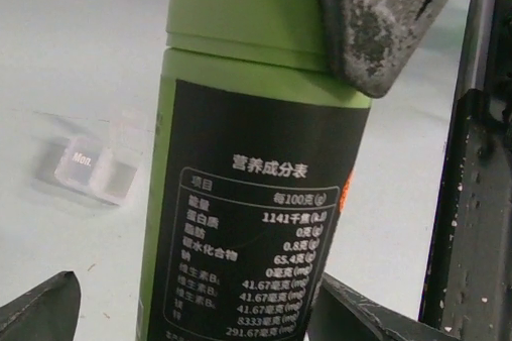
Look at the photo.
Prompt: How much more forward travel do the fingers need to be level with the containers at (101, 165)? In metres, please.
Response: about 0.163 metres

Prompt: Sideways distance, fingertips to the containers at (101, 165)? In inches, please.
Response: left 2.7 inches

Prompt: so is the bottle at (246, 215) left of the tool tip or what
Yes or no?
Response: no

